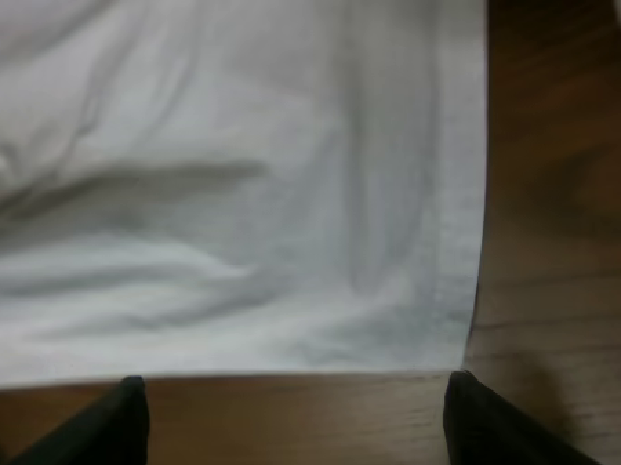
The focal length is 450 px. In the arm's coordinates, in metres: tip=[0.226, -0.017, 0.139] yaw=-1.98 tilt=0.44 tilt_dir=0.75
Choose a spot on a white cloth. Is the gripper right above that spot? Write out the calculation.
White cloth: at (169, 180)
Spot straight below the gripper: (410, 247)
Offset right in the picture ≈ -0.144 m
Offset up in the picture ≈ 0.028 m
Picture right, in the arm's axes = (cos(yaw), sin(yaw)) = (cos(-1.98), sin(-1.98)) = (-0.398, -0.917)
Picture up, in the arm's axes = (-sin(yaw), cos(yaw)) = (0.917, -0.398)
Move = offset right × picture right + offset up × picture up = -0.144 × (-0.398, -0.917) + 0.028 × (0.917, -0.398) = (0.083, 0.121) m
Target = tip + move = (0.226, -0.017) + (0.083, 0.121) = (0.309, 0.104) m
Distance to move = √(0.083² + 0.121²) = 0.147 m
Lined up (within 0.02 m)? 0.147 ≥ 0.02, so no
